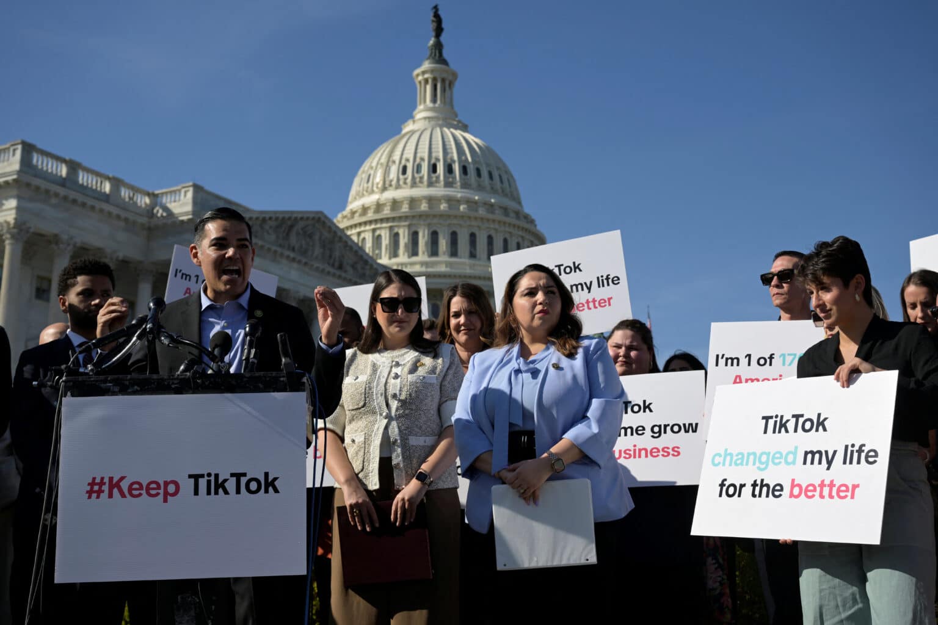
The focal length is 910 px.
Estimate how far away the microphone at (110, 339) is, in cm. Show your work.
Edges: (77, 353), (148, 321)
Physical span across the line of sight ≈ 25.9 cm
Span in pixels = √((148 - 77)² + (353 - 321)²) = 78 px
Distance from the camera = focal length · physical span / span in pixels = 910 · 25.9 / 78 = 302.2 cm
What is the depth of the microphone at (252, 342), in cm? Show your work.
Edges: (253, 318), (249, 373)
Physical span across the line of sight ≈ 17.7 cm
Span in pixels = √((253 - 249)² + (373 - 318)²) = 55 px
Distance from the camera = focal length · physical span / span in pixels = 910 · 17.7 / 55 = 292.9 cm
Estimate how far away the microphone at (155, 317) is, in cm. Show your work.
Edges: (157, 296), (152, 340)
Physical span across the line of sight ≈ 14.8 cm
Span in pixels = √((157 - 152)² + (340 - 296)²) = 44 px
Distance from the camera = focal length · physical span / span in pixels = 910 · 14.8 / 44 = 306.1 cm
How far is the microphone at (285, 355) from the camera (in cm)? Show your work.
Edges: (283, 332), (289, 372)
Physical span across the line of sight ≈ 12.9 cm
Span in pixels = √((289 - 283)² + (372 - 332)²) = 40 px
Distance from the camera = focal length · physical span / span in pixels = 910 · 12.9 / 40 = 293.5 cm
